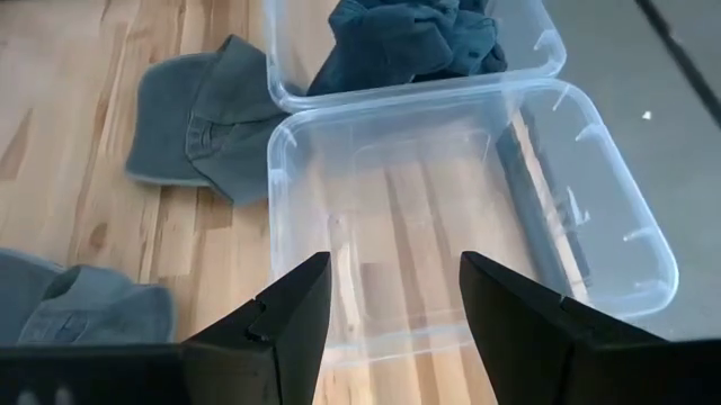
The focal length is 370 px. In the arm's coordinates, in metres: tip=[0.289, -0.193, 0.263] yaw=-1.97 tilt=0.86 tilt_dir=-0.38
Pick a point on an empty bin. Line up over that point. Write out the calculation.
Empty bin: pixel (473, 214)
Where the gripper would land: (388, 335)
Gap right in the picture ~ 0.105 m
Gap up in the picture ~ 0.153 m
Picture right, in the arm's axes = (cos(yaw), sin(yaw)) = (cos(-1.97), sin(-1.97)) = (-0.389, -0.921)
Picture up, in the arm's axes = (-sin(yaw), cos(yaw)) = (0.921, -0.389)
Move = gap right * picture right + gap up * picture up = 0.105 * (-0.389, -0.921) + 0.153 * (0.921, -0.389) = (0.100, -0.156) m
Goal = tip + move = (0.289, -0.193) + (0.100, -0.156) = (0.389, -0.349) m
Length of the move = sqrt(0.100**2 + (-0.156)**2) = 0.185 m
Already lined up (within 0.02 m)? 0.185 >= 0.02, so no
